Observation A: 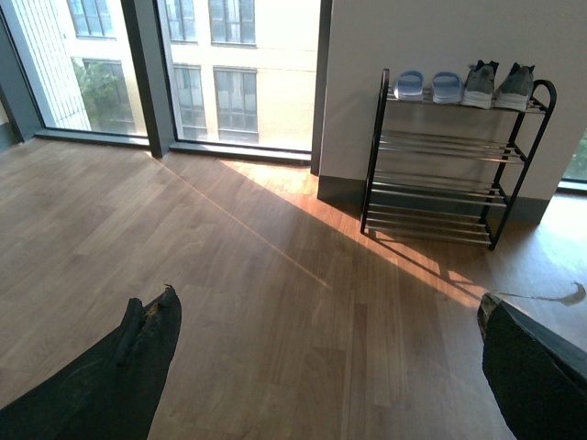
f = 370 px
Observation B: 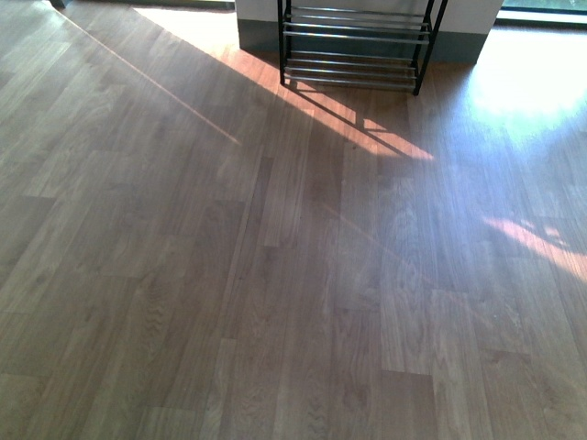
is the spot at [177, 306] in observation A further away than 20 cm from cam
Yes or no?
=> No.
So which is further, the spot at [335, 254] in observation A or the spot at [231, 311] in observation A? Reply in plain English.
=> Looking at the spot at [335, 254] in observation A and the spot at [231, 311] in observation A, the one further back is the spot at [335, 254] in observation A.
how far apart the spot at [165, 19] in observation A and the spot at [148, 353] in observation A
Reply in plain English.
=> The distance separating the spot at [165, 19] in observation A and the spot at [148, 353] in observation A is roughly 183.4 cm.
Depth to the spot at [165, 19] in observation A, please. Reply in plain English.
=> The spot at [165, 19] in observation A has a depth from the camera of 157.8 cm.
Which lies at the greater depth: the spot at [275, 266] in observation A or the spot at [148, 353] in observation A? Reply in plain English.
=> Given the spot at [275, 266] in observation A and the spot at [148, 353] in observation A, the farther one from the lens is the spot at [275, 266] in observation A.
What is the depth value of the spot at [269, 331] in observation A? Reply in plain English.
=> The camera sees the spot at [269, 331] in observation A at a depth of 96.6 cm.
